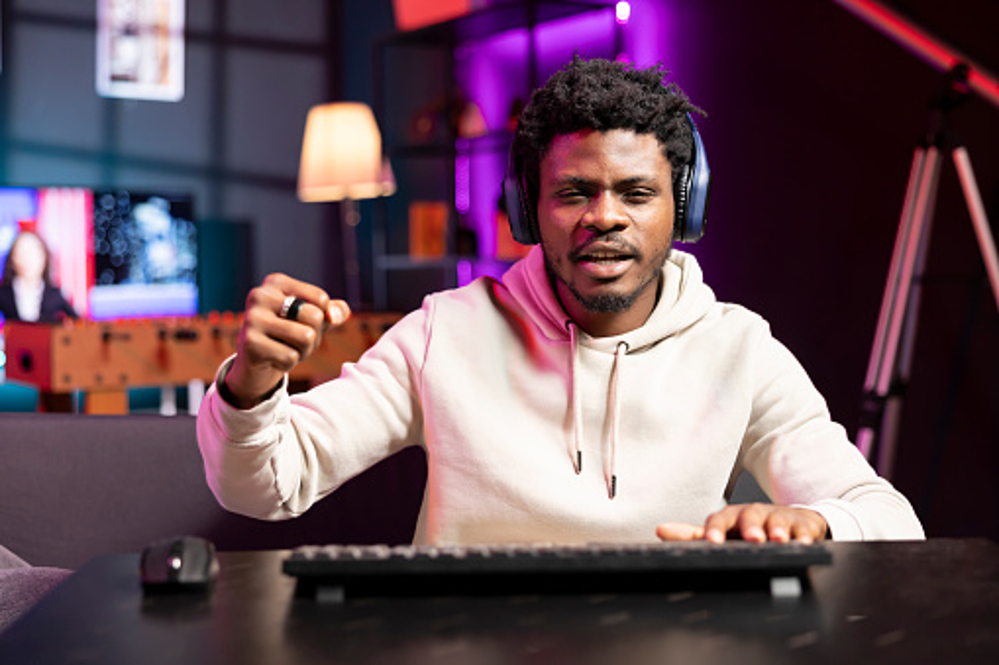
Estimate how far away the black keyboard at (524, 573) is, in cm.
75.9
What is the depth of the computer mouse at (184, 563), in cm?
77.1
